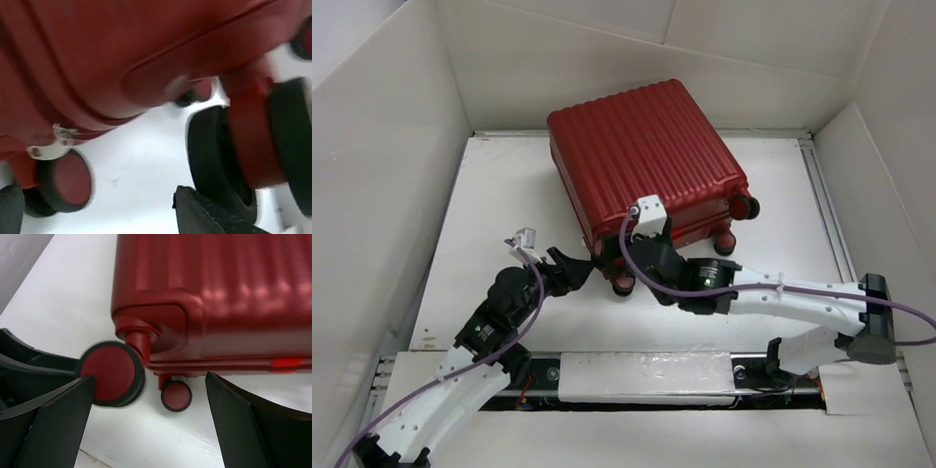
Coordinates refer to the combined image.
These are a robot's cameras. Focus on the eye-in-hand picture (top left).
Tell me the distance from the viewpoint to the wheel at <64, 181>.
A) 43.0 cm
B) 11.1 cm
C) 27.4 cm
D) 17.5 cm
C) 27.4 cm

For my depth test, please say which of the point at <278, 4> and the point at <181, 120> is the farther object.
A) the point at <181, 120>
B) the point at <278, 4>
A) the point at <181, 120>

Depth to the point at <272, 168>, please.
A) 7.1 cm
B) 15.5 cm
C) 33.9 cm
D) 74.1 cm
B) 15.5 cm

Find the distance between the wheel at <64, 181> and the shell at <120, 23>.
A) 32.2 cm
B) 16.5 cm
B) 16.5 cm

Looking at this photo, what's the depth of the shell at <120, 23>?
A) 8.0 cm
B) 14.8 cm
B) 14.8 cm

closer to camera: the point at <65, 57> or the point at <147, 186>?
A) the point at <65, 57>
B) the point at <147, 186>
A) the point at <65, 57>

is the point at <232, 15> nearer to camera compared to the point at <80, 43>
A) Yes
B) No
A) Yes

